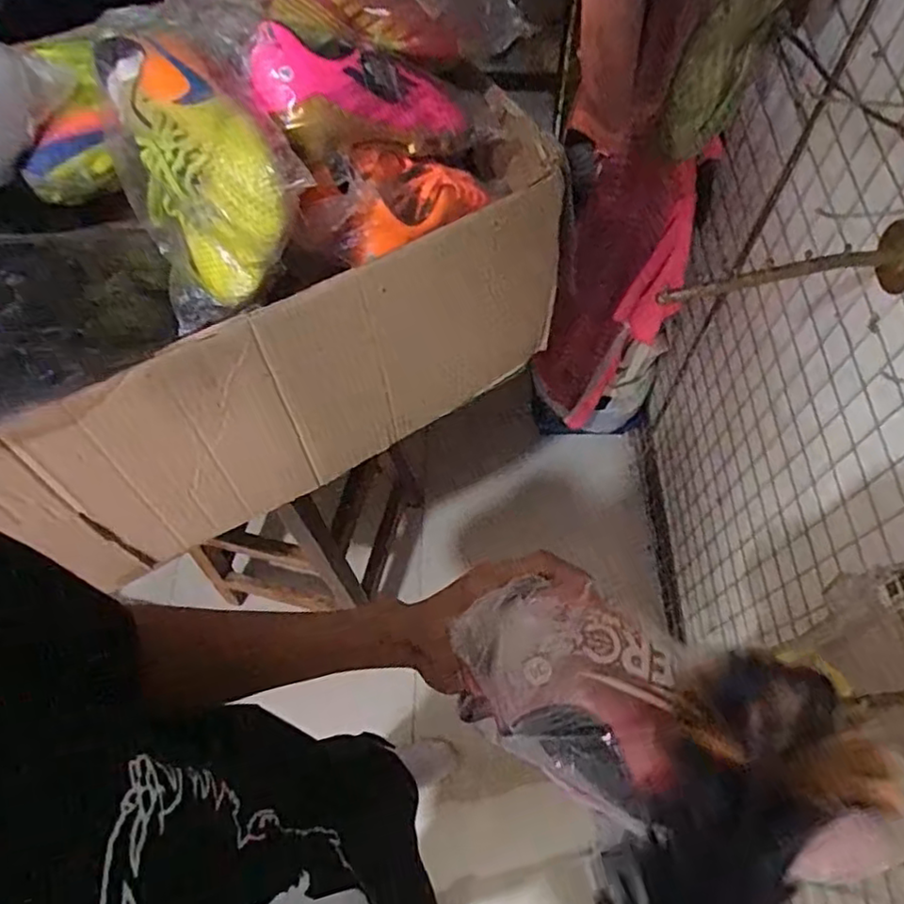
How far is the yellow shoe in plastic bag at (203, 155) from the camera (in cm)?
57.2
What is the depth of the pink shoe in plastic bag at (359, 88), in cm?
61.3
